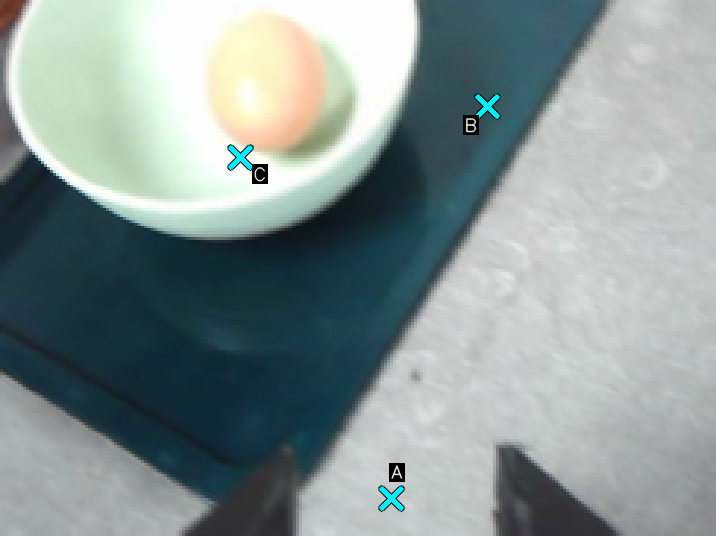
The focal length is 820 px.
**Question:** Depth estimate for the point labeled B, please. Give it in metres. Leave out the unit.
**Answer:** 0.317

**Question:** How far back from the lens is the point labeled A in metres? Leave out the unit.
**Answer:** 0.259

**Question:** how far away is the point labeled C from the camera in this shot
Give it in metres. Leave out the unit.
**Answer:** 0.310

